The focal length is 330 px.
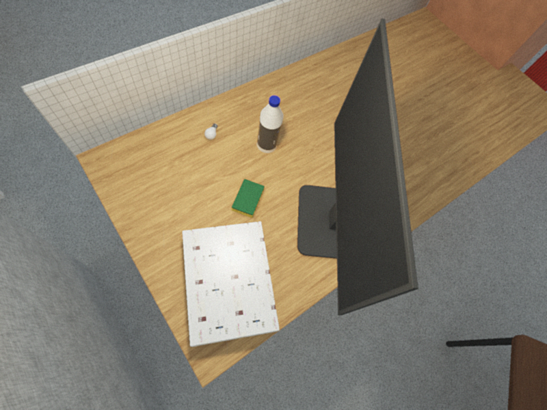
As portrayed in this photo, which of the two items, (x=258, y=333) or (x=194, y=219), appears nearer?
(x=258, y=333)

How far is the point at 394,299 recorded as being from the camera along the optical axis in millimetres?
1718

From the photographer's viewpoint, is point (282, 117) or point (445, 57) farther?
point (445, 57)

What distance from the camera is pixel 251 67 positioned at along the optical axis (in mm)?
1169

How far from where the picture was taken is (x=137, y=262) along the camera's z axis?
84.0 centimetres

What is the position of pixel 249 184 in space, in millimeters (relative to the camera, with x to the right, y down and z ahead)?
(-68, -60, 945)

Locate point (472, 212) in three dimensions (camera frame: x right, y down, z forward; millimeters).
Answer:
(1221, 48, 2001)

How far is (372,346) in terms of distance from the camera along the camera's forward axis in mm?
1607

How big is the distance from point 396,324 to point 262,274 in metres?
1.16

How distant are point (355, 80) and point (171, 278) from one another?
675mm

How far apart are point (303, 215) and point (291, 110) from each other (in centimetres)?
39.1

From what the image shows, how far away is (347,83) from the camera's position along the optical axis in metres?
1.19

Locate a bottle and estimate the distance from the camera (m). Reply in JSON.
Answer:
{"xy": [270, 126], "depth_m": 0.905}

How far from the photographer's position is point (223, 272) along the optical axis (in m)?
0.80

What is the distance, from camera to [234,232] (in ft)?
2.78

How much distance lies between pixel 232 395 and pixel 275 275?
0.90m

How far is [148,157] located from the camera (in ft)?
3.18

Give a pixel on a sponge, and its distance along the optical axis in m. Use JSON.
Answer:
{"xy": [247, 198], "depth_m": 0.926}

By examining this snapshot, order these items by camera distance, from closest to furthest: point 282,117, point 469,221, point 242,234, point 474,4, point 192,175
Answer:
point 242,234 < point 282,117 < point 192,175 < point 474,4 < point 469,221

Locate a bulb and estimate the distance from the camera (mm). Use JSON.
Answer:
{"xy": [211, 132], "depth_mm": 994}

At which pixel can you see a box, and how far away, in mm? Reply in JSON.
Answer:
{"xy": [228, 283], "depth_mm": 793}
